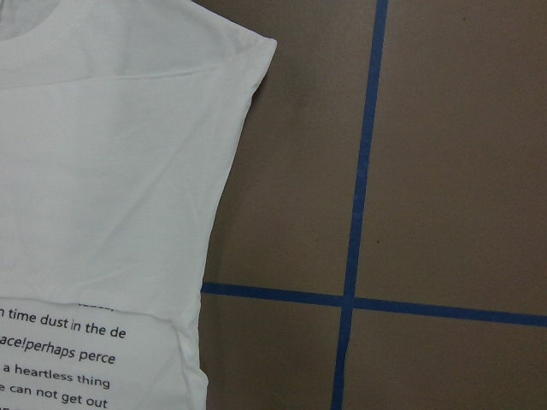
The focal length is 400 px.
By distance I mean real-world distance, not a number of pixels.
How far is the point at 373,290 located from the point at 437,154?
0.446 ft

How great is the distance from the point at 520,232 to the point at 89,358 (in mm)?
402

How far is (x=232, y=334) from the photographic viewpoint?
354 mm

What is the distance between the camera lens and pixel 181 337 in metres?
0.34

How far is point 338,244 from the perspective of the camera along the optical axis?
35.6 centimetres

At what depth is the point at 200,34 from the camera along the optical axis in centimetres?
35.3

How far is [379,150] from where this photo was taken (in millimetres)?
356

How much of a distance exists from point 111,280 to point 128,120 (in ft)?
0.47

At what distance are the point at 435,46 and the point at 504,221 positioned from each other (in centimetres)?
17.1

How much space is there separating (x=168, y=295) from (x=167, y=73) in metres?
0.20

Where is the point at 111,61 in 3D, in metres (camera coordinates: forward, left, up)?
(0.352, 0.145, 0.127)

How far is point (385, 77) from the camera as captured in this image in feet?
1.17

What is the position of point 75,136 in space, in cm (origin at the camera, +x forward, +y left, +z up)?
(35.1, 17.7, 6.0)

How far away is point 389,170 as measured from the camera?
35.7 centimetres

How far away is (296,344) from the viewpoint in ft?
1.17

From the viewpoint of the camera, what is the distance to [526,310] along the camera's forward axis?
0.36 meters

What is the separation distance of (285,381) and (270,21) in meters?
0.32

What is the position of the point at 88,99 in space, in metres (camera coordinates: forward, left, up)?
(0.352, 0.166, 0.093)
